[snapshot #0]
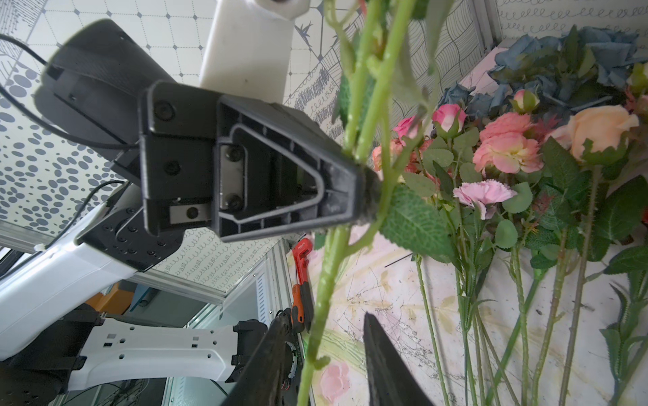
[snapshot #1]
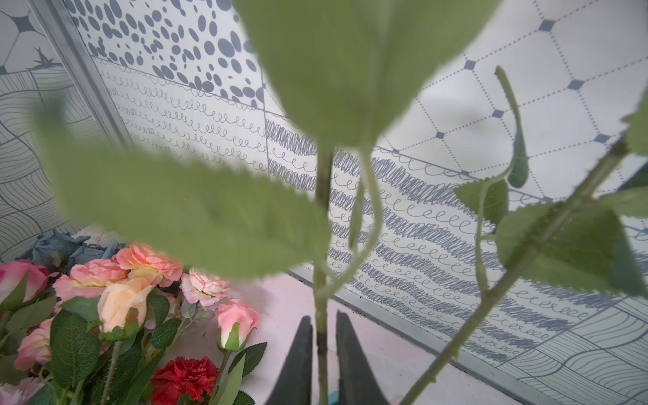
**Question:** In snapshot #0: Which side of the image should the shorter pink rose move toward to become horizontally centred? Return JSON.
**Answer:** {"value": "left"}

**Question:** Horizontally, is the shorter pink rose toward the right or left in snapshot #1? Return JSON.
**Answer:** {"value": "left"}

